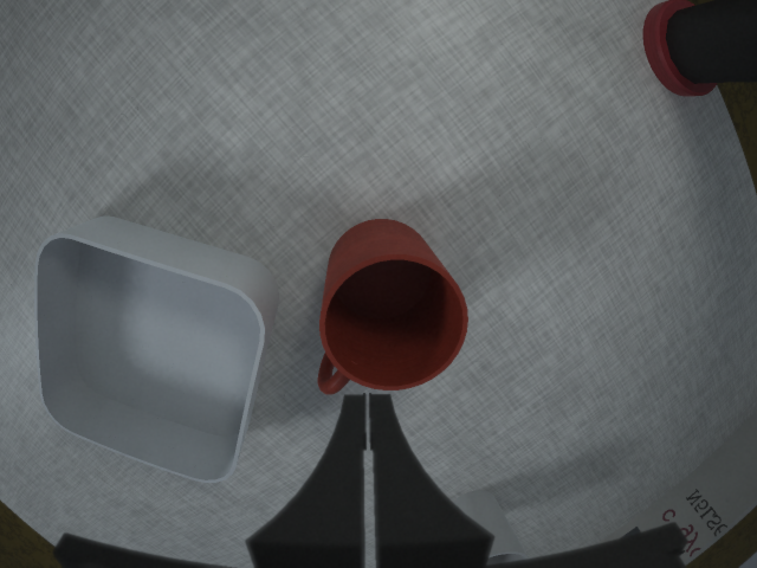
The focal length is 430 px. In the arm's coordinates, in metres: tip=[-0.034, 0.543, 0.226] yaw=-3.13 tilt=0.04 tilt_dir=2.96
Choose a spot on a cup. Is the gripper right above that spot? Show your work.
Cup: at (495, 523)
Spot straight below the gripper: (354, 236)
Gap right in the picture ≈ 0.127 m
Gap up in the picture ≈ -0.270 m
Picture right, in the arm's axes = (cos(yaw), sin(yaw)) = (cos(-3.13), sin(-3.13)) = (-1.000, -0.012)
Picture up, in the arm's axes = (-sin(yaw), cos(yaw)) = (0.012, -1.000)
Move = gap right × picture right + gap up × picture up = 0.127 × (-1.000, -0.012) + (-0.270) × (0.012, -1.000) = (-0.130, 0.268) m
New position = tip + move = (-0.034, 0.543) + (-0.130, 0.268) = (-0.164, 0.811) m
Distance to move = √((-0.130)² + 0.268²) = 0.298 m
Lined up (within 0.02 m)? 0.298 ≥ 0.02, so no
